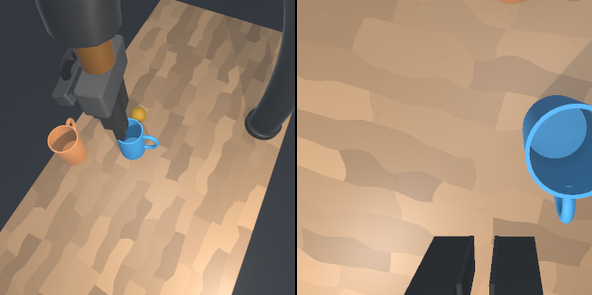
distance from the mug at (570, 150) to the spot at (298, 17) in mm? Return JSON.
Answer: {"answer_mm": 290}
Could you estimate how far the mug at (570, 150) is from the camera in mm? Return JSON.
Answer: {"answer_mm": 278}
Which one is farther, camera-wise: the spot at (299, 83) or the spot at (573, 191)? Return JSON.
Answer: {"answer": "spot at (299, 83)"}
